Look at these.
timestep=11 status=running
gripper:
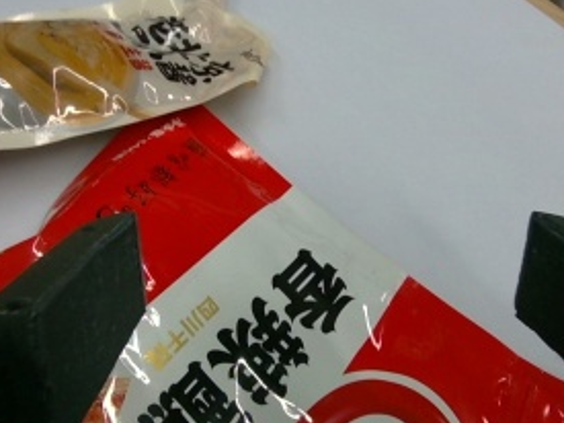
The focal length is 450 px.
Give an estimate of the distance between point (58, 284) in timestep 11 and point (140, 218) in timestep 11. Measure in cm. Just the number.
7.2
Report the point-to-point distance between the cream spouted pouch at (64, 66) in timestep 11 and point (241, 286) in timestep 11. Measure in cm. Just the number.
10.2
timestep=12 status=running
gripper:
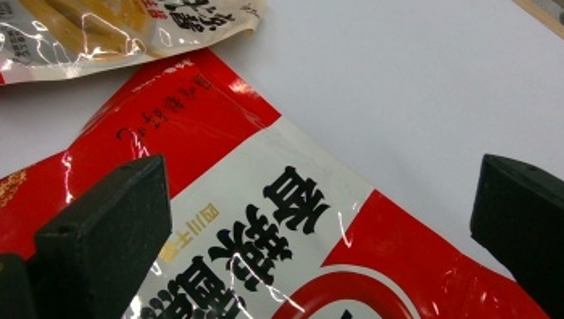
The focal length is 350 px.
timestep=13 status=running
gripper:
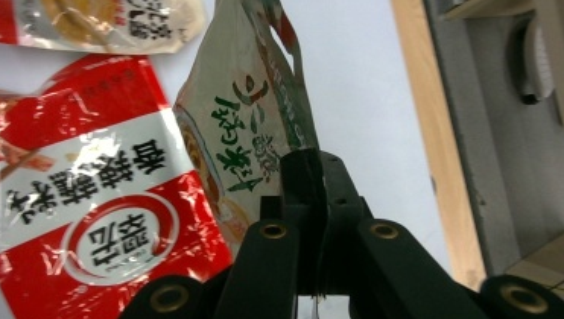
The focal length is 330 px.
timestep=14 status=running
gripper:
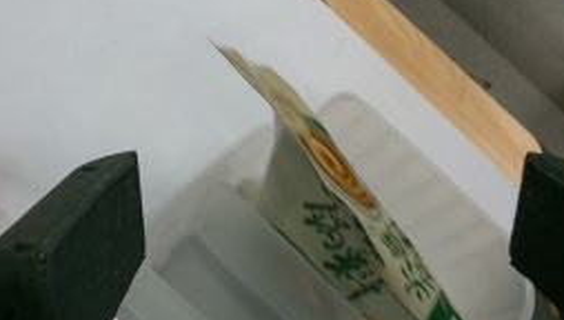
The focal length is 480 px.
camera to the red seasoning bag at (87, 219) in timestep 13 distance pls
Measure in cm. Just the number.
25.0
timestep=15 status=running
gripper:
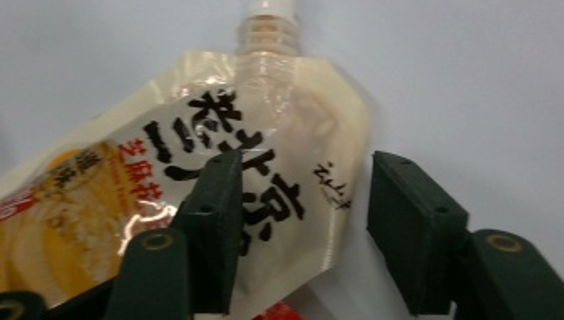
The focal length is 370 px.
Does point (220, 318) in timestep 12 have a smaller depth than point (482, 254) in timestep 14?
yes
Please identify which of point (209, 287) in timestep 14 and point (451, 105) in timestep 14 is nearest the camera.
point (209, 287) in timestep 14
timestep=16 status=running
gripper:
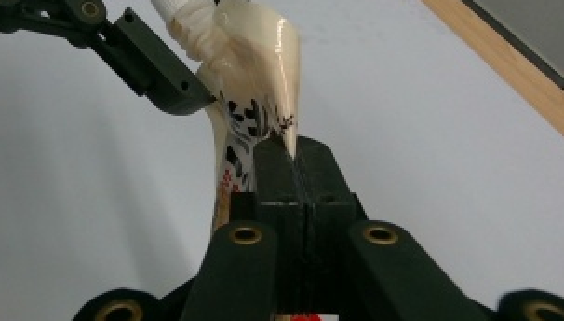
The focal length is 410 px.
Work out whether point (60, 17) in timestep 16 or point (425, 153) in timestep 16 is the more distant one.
point (425, 153) in timestep 16
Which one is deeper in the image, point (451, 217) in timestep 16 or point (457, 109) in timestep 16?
point (457, 109) in timestep 16
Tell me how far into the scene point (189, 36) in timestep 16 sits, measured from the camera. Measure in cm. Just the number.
13.0
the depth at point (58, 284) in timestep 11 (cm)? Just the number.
6.7
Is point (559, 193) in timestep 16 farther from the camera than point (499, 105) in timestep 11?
yes
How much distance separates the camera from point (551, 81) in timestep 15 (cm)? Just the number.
11.7
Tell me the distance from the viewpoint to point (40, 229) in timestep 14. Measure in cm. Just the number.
6.8
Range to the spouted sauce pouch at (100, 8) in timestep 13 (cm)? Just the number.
25.3
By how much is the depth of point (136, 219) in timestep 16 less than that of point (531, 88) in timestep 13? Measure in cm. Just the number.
131.9
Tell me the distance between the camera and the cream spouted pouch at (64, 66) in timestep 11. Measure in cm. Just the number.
16.1
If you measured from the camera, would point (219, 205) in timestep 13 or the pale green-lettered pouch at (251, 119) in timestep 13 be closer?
pale green-lettered pouch at (251, 119) in timestep 13
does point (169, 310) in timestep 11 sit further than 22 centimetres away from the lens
no
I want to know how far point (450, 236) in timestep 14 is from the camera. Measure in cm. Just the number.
23.3
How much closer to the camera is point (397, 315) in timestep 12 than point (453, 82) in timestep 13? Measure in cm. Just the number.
125.8
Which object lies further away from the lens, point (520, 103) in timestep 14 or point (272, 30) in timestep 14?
point (520, 103) in timestep 14
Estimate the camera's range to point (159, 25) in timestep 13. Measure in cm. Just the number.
28.4
